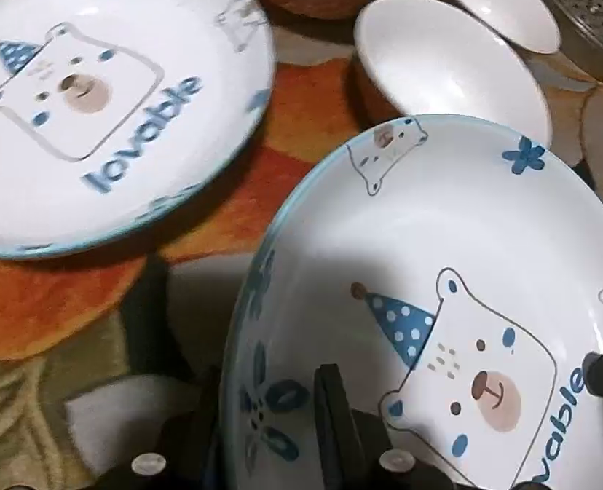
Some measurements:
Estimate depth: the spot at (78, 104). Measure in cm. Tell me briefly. That's 17.6 centimeters.
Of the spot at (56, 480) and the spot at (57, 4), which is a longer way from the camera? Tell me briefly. Farther: the spot at (57, 4)
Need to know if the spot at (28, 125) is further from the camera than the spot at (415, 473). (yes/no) Yes.
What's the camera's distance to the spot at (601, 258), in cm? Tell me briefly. Looks like 16.1 centimeters.
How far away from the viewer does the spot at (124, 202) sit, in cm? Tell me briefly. Looks like 16.6 centimeters.
